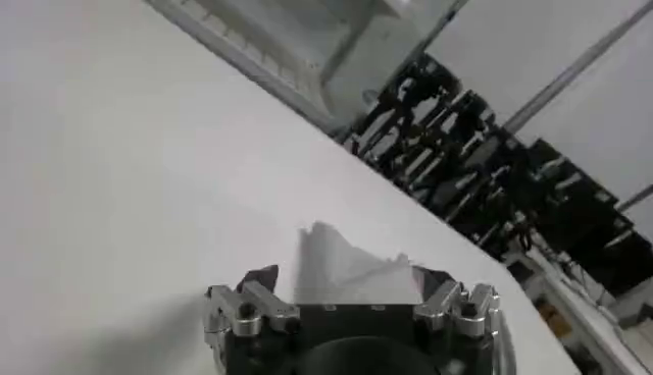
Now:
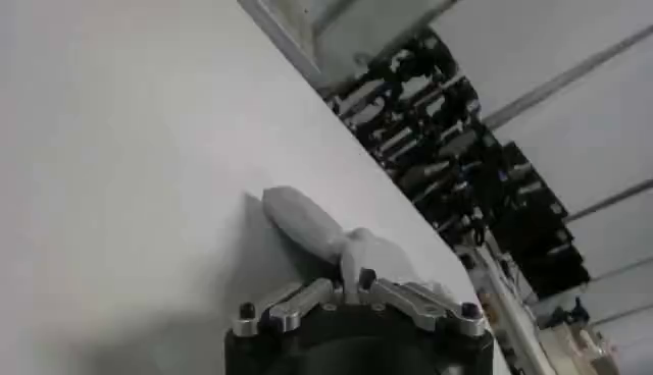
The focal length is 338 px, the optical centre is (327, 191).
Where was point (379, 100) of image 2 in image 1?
[393, 129]
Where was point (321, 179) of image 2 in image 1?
[347, 213]
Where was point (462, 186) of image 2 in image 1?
[497, 193]
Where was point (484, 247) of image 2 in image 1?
[534, 250]
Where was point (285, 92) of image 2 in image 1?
[303, 144]
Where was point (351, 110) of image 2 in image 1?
[369, 143]
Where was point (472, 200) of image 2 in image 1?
[511, 204]
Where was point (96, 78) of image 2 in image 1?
[165, 171]
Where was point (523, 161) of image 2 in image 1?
[556, 156]
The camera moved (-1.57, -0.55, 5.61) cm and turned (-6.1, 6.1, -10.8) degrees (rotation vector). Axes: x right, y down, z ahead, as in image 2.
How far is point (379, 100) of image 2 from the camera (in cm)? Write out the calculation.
Match in image 1: (393, 129)
Lens distortion: small
Without the rotation = (393, 129) rotated by (6.1, -6.1, 10.8) degrees = (371, 103)
Parallax in x = 371 - 379 = -8 px, too small to triangulate
Estimated depth: about 109.3 cm
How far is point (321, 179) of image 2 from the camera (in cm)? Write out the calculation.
Match in image 1: (347, 213)
Lens distortion: small
Without the rotation = (347, 213) rotated by (6.1, -6.1, 10.8) degrees = (310, 177)
Parallax in x = 310 - 321 = -11 px
Pixels from centre = 310 - 327 = -17 px
Depth = (focal length * move right - pixels from centre * move ahead) / parallax = (338 * (-1.57) - (-17) * 5.61) / (-11) = (-530.66 - (-95.37)) / (-11) = -435.29 / (-11) = 39.6 cm
